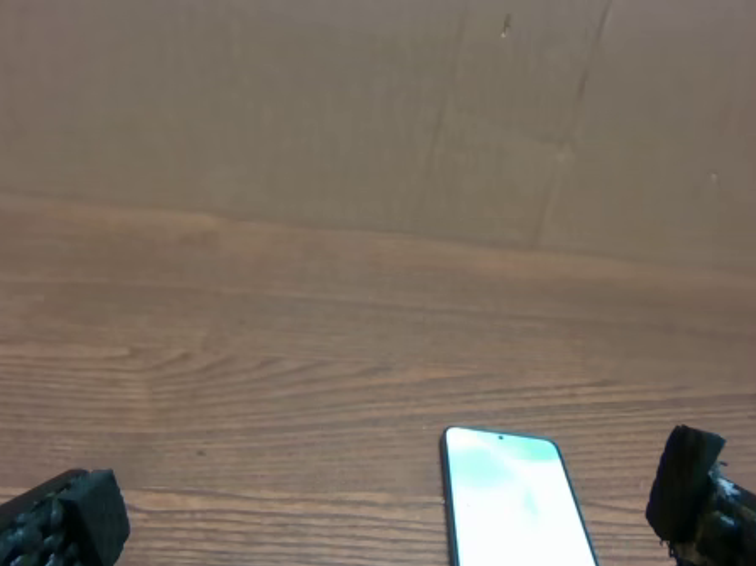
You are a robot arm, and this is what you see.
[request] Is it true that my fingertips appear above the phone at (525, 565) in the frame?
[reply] Yes.
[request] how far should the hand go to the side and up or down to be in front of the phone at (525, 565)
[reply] 78mm right, 165mm down.
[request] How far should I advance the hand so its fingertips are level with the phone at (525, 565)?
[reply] 118mm.
